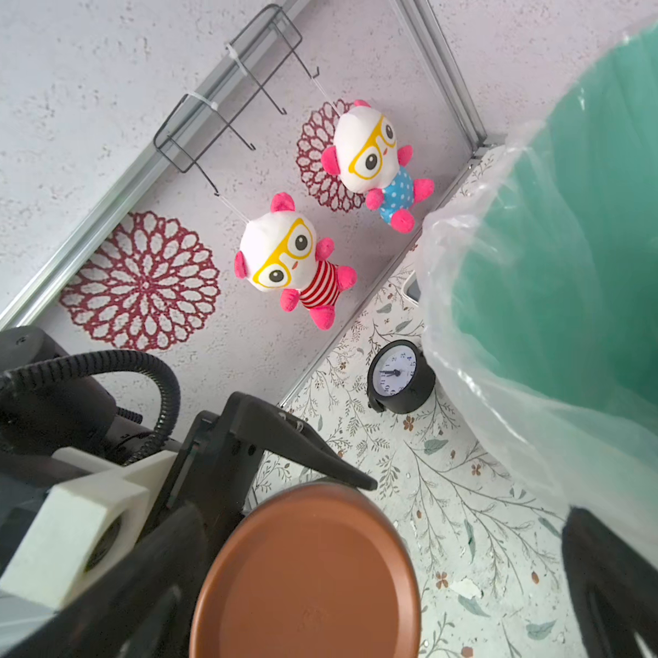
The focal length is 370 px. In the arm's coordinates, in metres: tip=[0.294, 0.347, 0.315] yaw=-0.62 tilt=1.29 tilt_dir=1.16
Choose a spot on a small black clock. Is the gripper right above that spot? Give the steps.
Small black clock: at (399, 375)
Where the gripper would land: (624, 640)
Offset right in the image ≈ -0.160 m
Offset up in the image ≈ 0.258 m
Image right, in the arm's axes = (cos(yaw), sin(yaw)) = (cos(-0.62), sin(-0.62)) = (0.814, -0.581)
Image up, in the arm's axes = (-sin(yaw), cos(yaw)) = (0.581, 0.814)
Move = offset right × image right + offset up × image up = -0.160 × (0.814, -0.581) + 0.258 × (0.581, 0.814) = (0.020, 0.303) m
Target = tip + move = (0.294, 0.347) + (0.020, 0.303) = (0.314, 0.650) m
Distance to move = √(0.020² + 0.303²) = 0.304 m
Lined up (within 0.02 m)? 0.304 ≥ 0.02, so no
